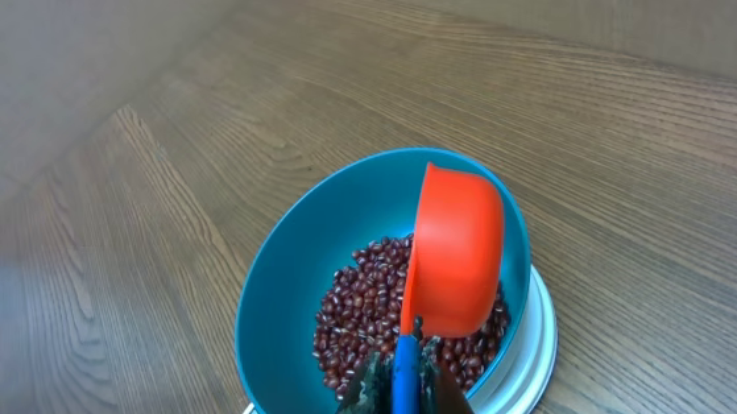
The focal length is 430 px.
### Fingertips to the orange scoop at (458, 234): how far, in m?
I'd put it at 0.058 m.

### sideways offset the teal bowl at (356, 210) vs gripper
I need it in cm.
4.3 cm left, approximately.

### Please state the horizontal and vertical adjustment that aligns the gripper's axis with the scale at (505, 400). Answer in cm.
Aligning the claw with the scale at (505, 400) in the gripper's frame takes 4.5 cm right and 10.5 cm down.

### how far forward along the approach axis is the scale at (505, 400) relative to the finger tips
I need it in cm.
9.6 cm more.

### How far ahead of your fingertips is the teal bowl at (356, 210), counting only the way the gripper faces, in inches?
Still 7.7 in.

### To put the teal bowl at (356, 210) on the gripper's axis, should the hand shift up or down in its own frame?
In the end effector's frame, pointing straight at the teal bowl at (356, 210) requires the gripper to move down.

